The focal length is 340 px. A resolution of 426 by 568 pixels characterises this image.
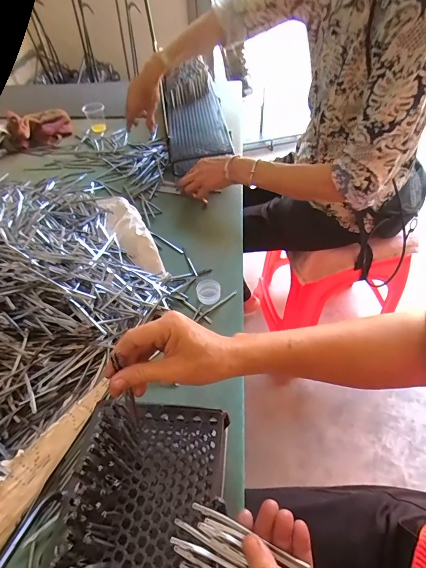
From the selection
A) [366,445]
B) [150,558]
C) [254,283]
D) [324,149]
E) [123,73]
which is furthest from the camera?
[123,73]

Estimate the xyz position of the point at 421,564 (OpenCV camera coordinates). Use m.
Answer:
(0.214, 0.287, 0.347)

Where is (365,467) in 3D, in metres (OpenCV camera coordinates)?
(0.430, 0.516, 0.953)

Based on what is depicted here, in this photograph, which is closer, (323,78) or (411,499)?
(411,499)

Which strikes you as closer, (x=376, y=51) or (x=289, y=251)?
(x=376, y=51)

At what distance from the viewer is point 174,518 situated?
30.1 cm

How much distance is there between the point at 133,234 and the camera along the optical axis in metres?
0.642

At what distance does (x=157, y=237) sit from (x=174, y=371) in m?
0.424

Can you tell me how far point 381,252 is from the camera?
847 mm

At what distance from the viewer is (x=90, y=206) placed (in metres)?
0.751

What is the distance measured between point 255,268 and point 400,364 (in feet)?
3.393

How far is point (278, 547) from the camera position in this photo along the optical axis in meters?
0.278

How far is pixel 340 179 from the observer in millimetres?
577

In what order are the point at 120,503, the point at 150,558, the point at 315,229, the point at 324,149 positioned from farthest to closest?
the point at 315,229, the point at 324,149, the point at 120,503, the point at 150,558

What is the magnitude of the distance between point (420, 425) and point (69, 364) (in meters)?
1.020

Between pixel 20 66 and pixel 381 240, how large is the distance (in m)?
1.891

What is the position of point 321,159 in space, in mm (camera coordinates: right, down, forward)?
(237, -271, 739)

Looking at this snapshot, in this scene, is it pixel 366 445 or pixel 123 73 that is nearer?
pixel 366 445

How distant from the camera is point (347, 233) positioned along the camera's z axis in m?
0.810

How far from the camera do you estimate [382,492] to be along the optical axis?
421mm

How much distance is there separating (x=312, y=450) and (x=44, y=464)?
2.599 ft

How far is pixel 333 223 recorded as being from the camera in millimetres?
813

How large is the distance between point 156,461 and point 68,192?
0.657m
